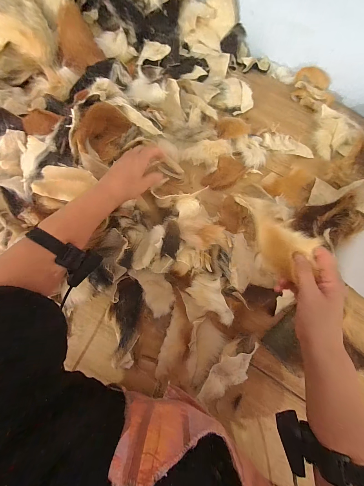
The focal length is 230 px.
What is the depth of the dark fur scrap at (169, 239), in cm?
44.2
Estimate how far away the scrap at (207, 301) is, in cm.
45.3
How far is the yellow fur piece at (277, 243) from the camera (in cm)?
35.9
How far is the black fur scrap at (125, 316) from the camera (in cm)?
45.5
